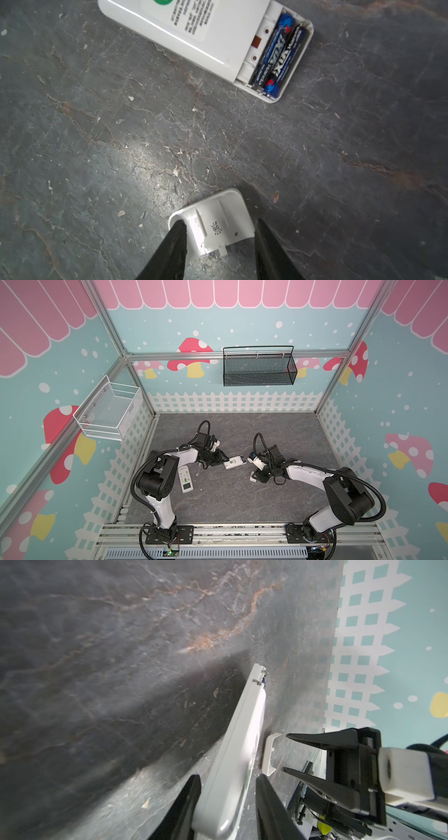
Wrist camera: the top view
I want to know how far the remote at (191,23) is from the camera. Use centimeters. 10.3 centimeters
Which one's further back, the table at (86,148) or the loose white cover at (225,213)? the table
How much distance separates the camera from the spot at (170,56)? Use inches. 5.6 inches
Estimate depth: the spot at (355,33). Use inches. 4.8 inches
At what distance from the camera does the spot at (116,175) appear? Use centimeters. 14.0 centimeters
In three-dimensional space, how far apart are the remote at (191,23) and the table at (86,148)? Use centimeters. 13.1 centimeters
